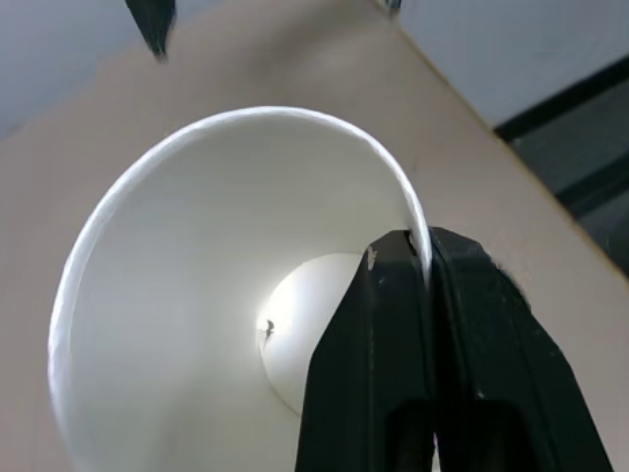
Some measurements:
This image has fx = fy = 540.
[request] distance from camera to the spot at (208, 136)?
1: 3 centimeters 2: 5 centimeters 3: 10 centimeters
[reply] 3
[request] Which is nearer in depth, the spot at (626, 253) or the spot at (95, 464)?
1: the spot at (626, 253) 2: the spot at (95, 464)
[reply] 2
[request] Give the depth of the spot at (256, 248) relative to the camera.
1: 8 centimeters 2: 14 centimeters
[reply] 2
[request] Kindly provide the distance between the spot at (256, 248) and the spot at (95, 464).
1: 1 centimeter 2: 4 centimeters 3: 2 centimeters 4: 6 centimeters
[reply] 4
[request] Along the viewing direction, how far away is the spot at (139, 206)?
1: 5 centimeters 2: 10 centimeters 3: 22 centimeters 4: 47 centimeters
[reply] 2
